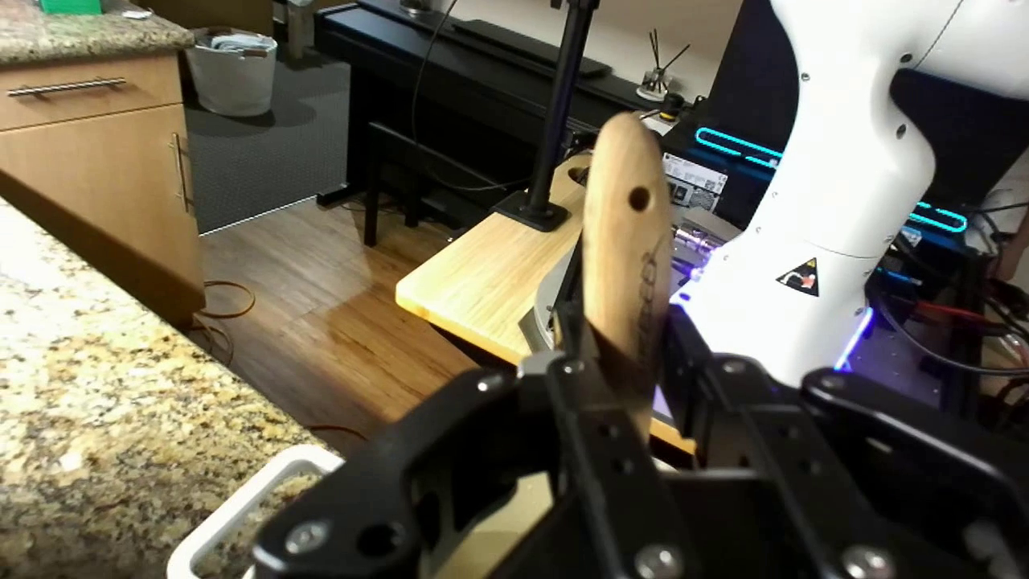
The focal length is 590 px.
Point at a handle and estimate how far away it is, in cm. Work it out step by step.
Pixel: (627, 214)
Edge pixels: (583, 276), (670, 276)
Size in pixels = 670 - 583 = 87 px
Real size ~ 2.2 cm
Distance = focal length * real size / size in pixels = 590 * 2.2 / 87 = 14.9 cm
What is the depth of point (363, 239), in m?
2.265
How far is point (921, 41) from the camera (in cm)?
41.1
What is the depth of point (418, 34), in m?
2.000
